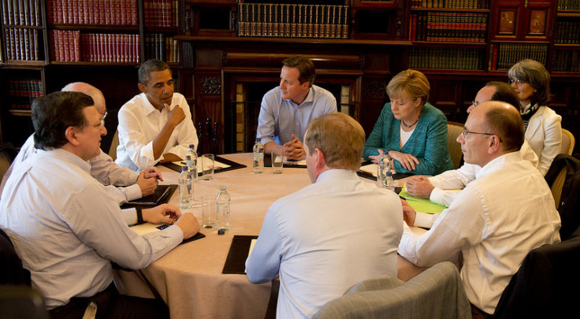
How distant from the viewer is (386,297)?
0.96 meters

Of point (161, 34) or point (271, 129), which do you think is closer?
point (271, 129)

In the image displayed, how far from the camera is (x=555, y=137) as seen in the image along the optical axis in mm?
2852

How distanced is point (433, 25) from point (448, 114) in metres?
1.00

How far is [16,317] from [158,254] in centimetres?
93

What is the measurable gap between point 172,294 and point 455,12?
4.64m

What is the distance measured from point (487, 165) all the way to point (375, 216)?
632 mm

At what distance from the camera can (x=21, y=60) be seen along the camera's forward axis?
15.7 feet

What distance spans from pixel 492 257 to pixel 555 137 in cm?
172

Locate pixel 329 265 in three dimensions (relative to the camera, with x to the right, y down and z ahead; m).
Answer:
(0.10, 0.27, 1.18)

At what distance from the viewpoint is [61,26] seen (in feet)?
15.6

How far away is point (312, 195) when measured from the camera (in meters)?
1.25

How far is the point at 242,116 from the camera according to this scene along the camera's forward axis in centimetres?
503

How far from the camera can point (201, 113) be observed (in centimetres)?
483

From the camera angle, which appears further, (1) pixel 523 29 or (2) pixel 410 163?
(1) pixel 523 29

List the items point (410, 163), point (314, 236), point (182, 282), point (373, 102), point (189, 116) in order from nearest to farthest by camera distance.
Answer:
point (314, 236)
point (182, 282)
point (410, 163)
point (189, 116)
point (373, 102)

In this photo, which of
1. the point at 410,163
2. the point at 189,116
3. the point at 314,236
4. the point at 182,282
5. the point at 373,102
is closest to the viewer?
the point at 314,236

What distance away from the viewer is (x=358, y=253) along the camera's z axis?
1197mm

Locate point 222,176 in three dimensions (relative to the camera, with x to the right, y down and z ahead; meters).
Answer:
(-0.38, 0.10, 2.56)

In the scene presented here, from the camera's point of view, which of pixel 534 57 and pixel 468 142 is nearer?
pixel 468 142

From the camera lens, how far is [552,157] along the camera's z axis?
289 cm

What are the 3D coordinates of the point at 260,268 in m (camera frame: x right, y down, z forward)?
(-0.09, 0.32, 1.33)

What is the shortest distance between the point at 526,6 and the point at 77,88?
4.67 m
